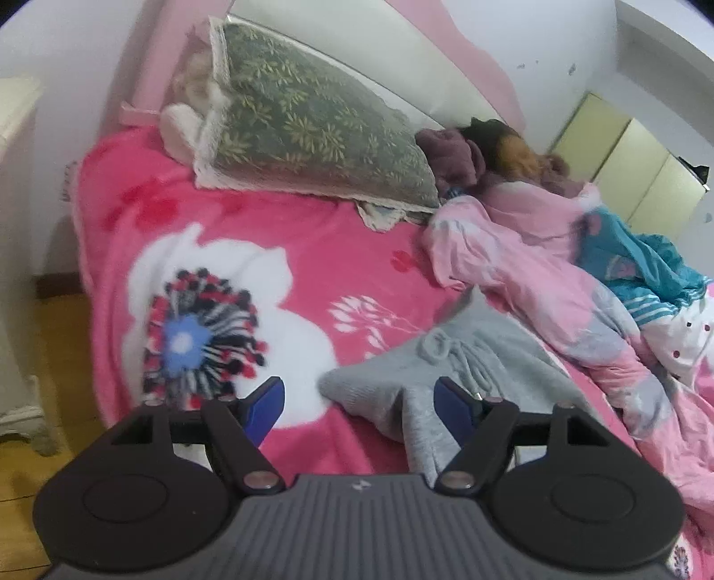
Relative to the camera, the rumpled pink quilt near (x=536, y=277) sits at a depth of 21.7 inches.
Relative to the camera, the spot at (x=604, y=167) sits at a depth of 61.6 inches.
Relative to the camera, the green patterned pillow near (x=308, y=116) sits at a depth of 14.3 inches.
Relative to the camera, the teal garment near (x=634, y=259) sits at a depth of 24.4 inches.
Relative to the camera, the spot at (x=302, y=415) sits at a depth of 8.1 inches.
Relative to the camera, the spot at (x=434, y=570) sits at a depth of 1.5 inches.
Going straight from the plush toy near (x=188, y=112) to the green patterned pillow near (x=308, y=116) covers 6.2 inches.
